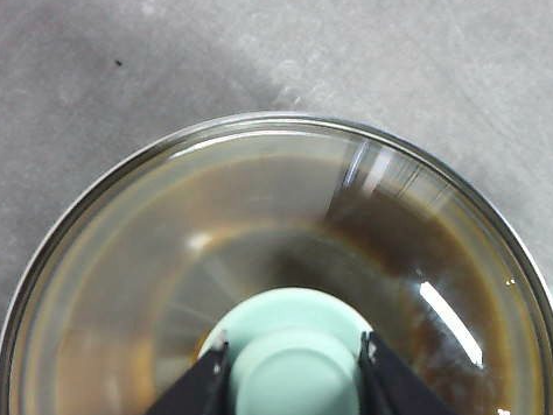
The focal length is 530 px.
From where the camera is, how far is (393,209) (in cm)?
16.5

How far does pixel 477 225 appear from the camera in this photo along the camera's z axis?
15.6 cm

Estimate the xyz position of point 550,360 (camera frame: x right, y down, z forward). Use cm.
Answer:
(7.7, 4.3, 14.5)

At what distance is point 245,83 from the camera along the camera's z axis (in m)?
0.322

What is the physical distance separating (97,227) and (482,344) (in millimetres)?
116

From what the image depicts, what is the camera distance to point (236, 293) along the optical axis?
6.49 inches

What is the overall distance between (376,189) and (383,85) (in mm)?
174

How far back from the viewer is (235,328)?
0.388ft

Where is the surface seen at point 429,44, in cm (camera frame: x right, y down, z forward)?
(9.4, -10.0, 32.6)

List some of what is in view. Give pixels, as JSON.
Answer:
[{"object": "glass", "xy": [147, 297]}]

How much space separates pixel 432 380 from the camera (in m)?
0.154

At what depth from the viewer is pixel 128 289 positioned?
15.6cm

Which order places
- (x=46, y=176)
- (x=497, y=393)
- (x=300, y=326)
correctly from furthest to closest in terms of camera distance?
(x=46, y=176) > (x=497, y=393) > (x=300, y=326)

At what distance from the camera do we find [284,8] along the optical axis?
33.2cm

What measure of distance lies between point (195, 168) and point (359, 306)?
6.9cm

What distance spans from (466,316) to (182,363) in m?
0.085

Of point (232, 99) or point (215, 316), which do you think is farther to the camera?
point (232, 99)
